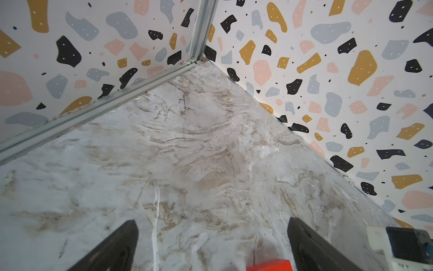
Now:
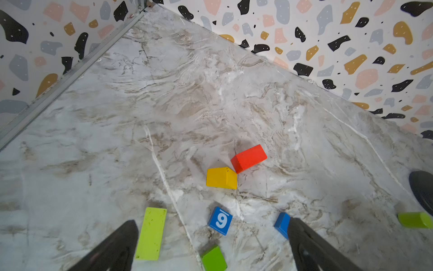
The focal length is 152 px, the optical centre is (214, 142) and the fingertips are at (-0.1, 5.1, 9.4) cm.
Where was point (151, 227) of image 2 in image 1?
out of view
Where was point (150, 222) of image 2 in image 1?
out of view
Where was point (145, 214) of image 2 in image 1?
out of view
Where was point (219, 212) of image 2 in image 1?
out of view
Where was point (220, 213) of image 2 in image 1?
out of view
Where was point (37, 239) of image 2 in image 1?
out of view
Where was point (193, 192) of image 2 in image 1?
out of view
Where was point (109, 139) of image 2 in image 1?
[110, 195]
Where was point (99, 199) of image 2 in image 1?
out of view
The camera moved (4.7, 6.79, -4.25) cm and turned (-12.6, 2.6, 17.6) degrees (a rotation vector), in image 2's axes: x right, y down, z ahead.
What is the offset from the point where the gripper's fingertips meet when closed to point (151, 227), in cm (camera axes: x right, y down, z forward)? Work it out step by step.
Same point in image 1: out of view, so can't triangulate
Depth ≈ 21.8 cm
Right of the camera ≈ -9.0 cm
Down from the camera ≈ 11.3 cm
From the fingertips = (right, down, depth) - fingertips = (-9.0, 11.3, 21.8) - (-0.1, 5.1, 9.4) = (-8.9, 6.2, 12.4) cm
Between the fingers? no
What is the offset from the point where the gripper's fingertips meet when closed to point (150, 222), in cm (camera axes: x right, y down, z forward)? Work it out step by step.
Same point in image 1: out of view, so can't triangulate
Depth ≈ 22.0 cm
Right of the camera ≈ -9.2 cm
Down from the camera ≈ 10.7 cm
From the fingertips = (right, down, depth) - fingertips = (-9.2, 10.7, 22.0) - (-0.1, 5.1, 9.4) = (-9.1, 5.6, 12.6) cm
Between the fingers? no
